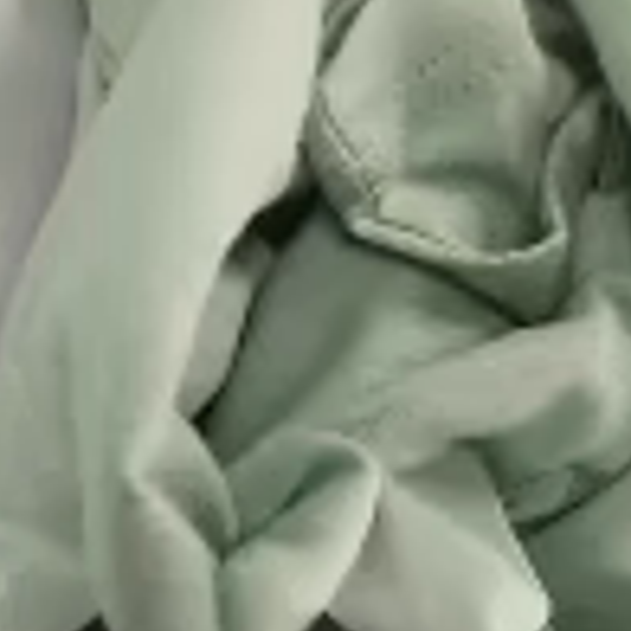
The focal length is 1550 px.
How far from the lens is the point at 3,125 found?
8.13 inches

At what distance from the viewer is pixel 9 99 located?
207 millimetres

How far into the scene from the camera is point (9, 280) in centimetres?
21.3

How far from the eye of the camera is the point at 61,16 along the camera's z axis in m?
0.211
